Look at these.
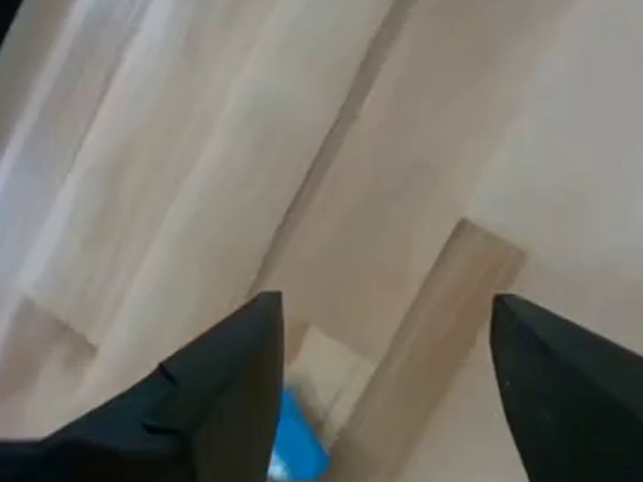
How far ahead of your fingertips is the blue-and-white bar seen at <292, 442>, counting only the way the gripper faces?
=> approx. 1.8 inches
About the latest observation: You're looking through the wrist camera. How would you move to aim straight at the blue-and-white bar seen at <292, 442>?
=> left by 0.9 inches and down by 2.7 inches
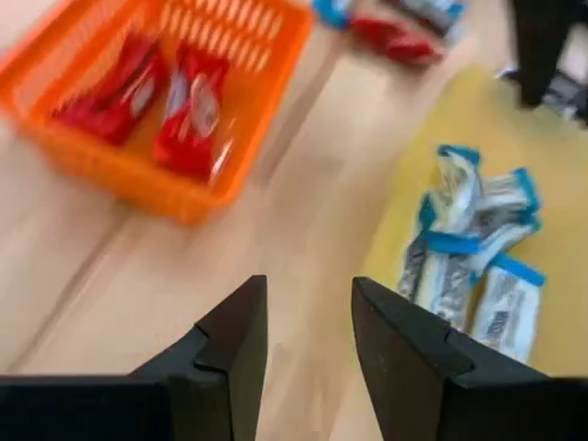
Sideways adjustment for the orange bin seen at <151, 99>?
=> left by 3.3 inches
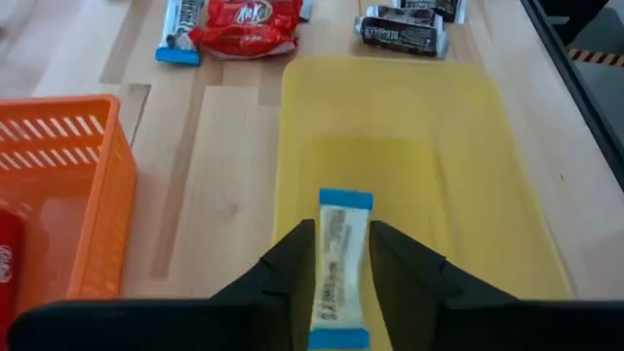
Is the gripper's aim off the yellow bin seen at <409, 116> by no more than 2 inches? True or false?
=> false
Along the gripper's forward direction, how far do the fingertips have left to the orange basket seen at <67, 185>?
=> approx. 3.8 inches
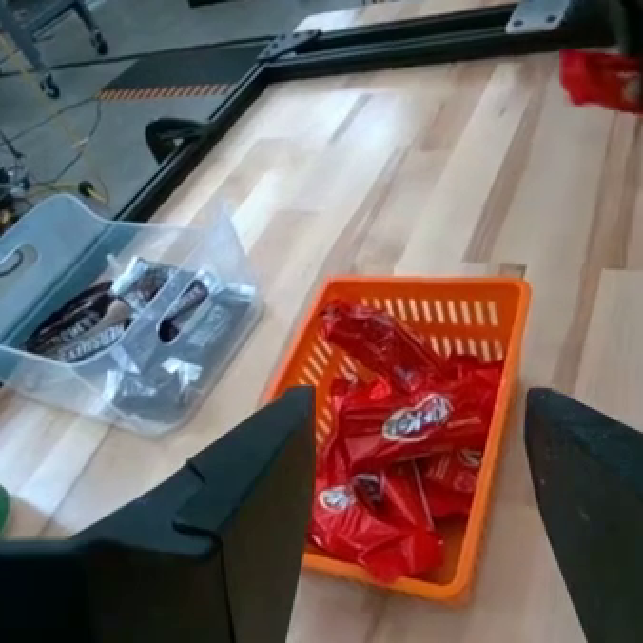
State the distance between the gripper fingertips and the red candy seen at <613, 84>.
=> approx. 12.4 inches
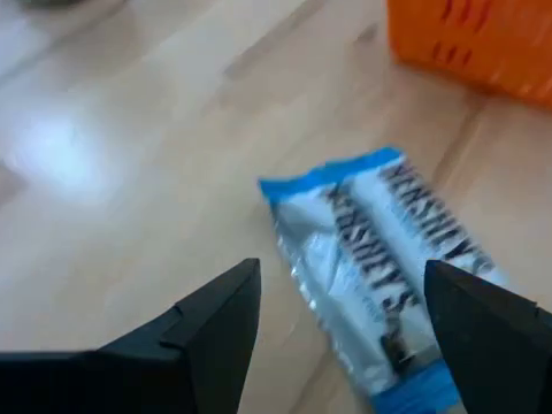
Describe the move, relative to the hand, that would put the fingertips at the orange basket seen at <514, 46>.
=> right by 2.8 inches, up by 2.6 inches and forward by 2.5 inches
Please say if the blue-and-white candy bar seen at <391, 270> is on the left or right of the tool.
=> right
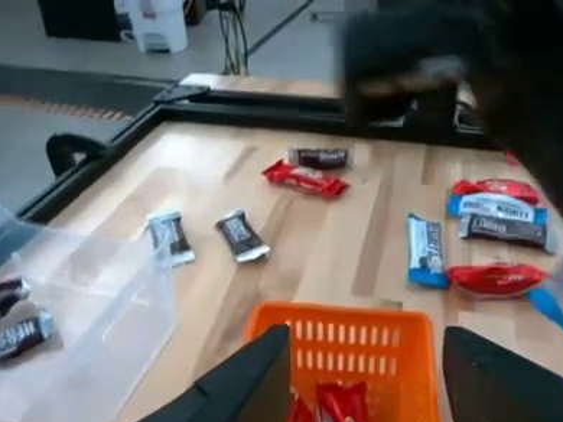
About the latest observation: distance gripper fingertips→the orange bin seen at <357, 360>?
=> approx. 8.3 inches
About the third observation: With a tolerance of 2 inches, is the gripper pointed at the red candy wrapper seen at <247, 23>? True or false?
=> false
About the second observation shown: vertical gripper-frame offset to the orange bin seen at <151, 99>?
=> up by 1.8 inches
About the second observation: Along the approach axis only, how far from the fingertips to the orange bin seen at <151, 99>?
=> approx. 5.7 inches
